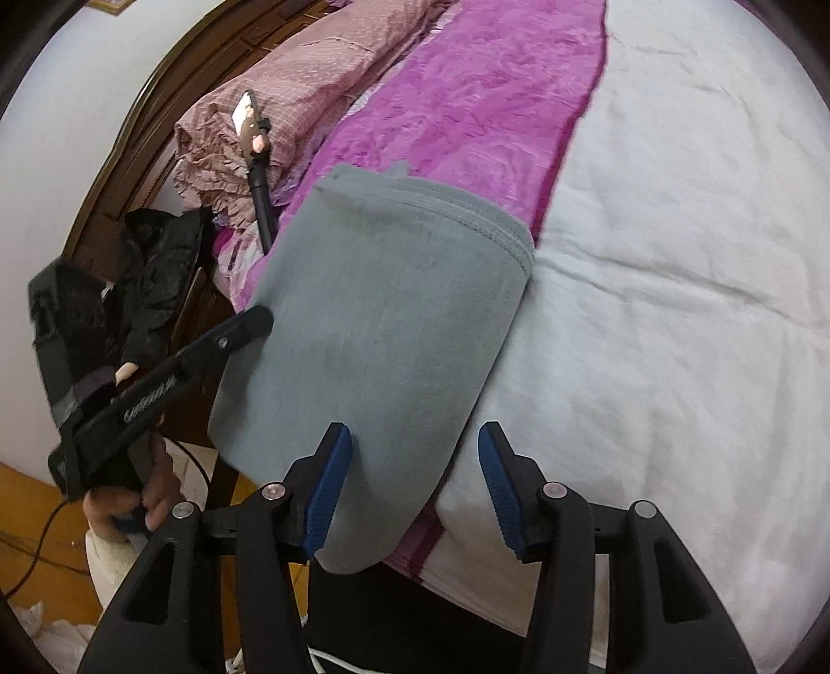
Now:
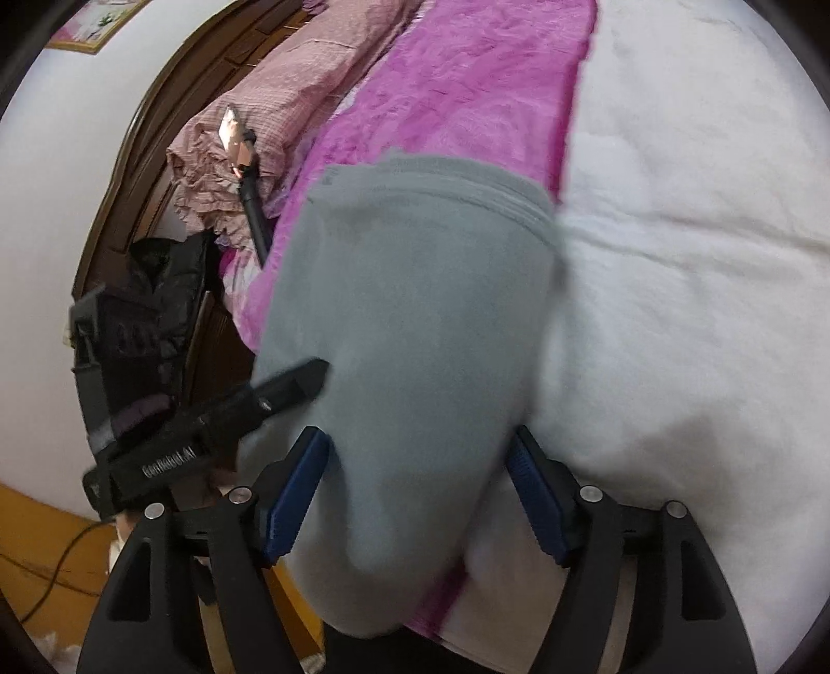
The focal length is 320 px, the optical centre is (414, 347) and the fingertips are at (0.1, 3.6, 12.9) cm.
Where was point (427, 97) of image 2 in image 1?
[440, 122]
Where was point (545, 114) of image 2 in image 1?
[540, 164]
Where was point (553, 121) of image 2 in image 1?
[545, 171]
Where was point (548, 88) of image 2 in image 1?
[546, 140]
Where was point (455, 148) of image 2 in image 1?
[462, 178]
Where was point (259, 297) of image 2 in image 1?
[258, 280]
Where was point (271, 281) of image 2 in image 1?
[268, 265]
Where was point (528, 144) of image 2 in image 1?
[522, 188]
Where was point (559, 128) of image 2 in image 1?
[549, 178]
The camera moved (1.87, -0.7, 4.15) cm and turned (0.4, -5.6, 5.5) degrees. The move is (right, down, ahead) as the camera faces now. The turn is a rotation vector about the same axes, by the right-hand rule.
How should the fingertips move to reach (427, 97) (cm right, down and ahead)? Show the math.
In image 1: (440, 122)
Lens distortion: too large to triangulate
Estimated depth ≈ 21.5 cm
Right of the camera ≈ 1.1 cm
Down from the camera ≈ -21.7 cm
Offset = (right, down, depth) − fingertips = (1.1, -21.7, 21.5) − (0.1, 3.6, 12.9) = (1.0, -25.3, 8.6) cm
Is that point where the fingertips would close? no
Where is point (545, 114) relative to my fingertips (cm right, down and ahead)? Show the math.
In image 1: (540, 164)
Lens distortion: too large to triangulate
Estimated depth ≈ 11.7 cm
Right of the camera ≈ 6.5 cm
Down from the camera ≈ -11.6 cm
Offset = (right, down, depth) − fingertips = (6.5, -11.6, 11.7) − (0.1, 3.6, 12.9) = (6.4, -15.2, -1.2) cm
Is that point where the fingertips would close? no
